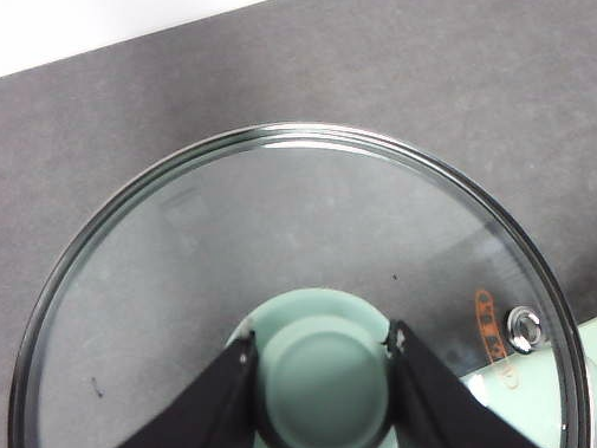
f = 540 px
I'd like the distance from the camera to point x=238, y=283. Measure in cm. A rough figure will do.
Approximately 42cm.
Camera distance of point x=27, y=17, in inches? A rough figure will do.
Its depth is about 17in.
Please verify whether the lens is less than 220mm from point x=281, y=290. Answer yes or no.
No
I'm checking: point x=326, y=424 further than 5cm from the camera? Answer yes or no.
Yes
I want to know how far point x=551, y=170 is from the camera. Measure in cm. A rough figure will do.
45cm.
